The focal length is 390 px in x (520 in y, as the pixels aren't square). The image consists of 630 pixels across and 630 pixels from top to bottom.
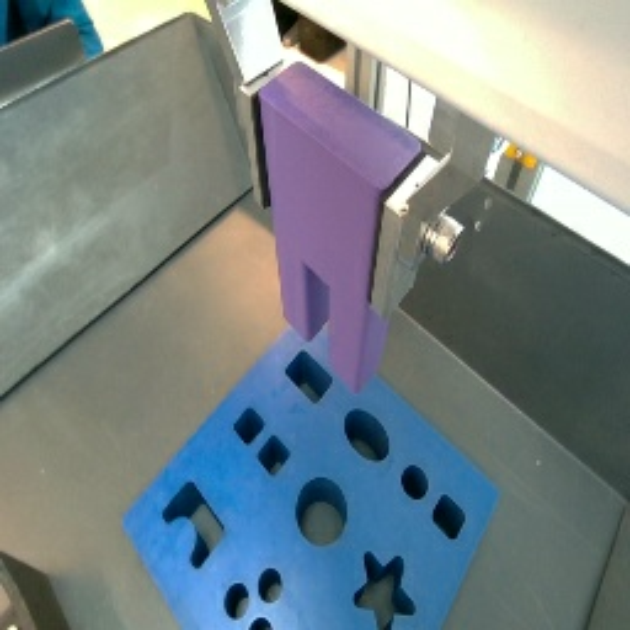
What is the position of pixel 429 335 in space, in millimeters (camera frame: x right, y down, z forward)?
(147, 19, 463)

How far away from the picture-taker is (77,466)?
395 mm

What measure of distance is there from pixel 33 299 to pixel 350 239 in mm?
469

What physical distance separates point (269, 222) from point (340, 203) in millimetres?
454

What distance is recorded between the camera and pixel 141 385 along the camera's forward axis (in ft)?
1.444

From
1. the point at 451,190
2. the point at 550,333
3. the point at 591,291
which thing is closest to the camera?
the point at 451,190

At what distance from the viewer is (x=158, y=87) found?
0.532 m

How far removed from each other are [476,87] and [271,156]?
8.1 centimetres

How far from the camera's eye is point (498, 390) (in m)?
0.425

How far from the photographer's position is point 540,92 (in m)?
0.064

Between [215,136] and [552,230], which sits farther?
[215,136]

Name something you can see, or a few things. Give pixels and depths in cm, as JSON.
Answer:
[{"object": "board", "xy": [257, 505], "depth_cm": 32.4}]

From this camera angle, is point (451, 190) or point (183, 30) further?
point (183, 30)

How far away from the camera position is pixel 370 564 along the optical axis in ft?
1.035

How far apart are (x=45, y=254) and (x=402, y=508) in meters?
0.454

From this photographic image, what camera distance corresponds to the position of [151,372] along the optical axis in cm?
44.8

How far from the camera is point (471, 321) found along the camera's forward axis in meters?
0.415

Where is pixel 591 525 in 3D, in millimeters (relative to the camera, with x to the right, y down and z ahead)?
(267, 149, 358)
